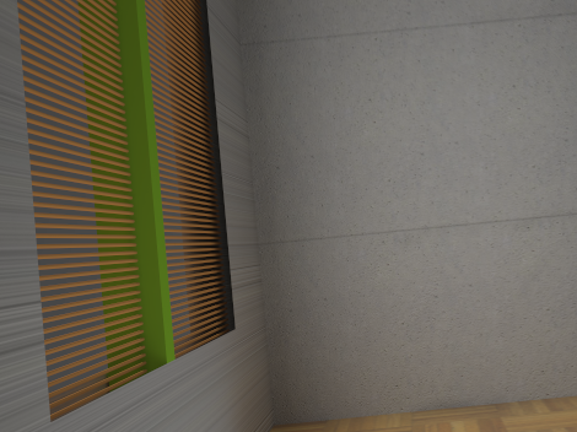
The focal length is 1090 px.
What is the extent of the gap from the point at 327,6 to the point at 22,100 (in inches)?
160

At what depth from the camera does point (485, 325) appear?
21.2 ft

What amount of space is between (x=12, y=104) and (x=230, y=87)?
3446 millimetres

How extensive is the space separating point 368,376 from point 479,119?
1.69 meters

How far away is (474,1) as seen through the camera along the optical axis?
6.52m

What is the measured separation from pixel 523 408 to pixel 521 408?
0.05 ft

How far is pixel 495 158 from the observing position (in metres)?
6.48

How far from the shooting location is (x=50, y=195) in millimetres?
3156

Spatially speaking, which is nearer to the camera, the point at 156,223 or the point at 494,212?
the point at 156,223

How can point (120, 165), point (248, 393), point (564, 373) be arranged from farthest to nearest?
point (564, 373) > point (248, 393) > point (120, 165)

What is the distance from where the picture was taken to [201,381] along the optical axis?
4612 mm

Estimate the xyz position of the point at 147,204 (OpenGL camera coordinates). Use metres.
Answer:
(-0.51, 0.04, -4.05)

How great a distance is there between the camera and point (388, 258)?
6545 millimetres

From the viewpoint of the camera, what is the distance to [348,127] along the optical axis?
6.59 meters

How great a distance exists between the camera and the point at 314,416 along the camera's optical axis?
6573 millimetres

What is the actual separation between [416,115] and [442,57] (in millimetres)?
394

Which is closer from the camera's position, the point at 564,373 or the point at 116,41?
the point at 116,41

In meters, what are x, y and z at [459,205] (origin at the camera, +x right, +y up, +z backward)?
(1.03, 0.06, -6.50)

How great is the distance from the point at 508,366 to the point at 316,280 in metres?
1.27

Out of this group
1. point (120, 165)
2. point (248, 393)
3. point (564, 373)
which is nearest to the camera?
point (120, 165)

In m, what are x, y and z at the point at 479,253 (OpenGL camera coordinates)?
(1.15, -0.23, -6.48)

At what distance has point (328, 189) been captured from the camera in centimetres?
660
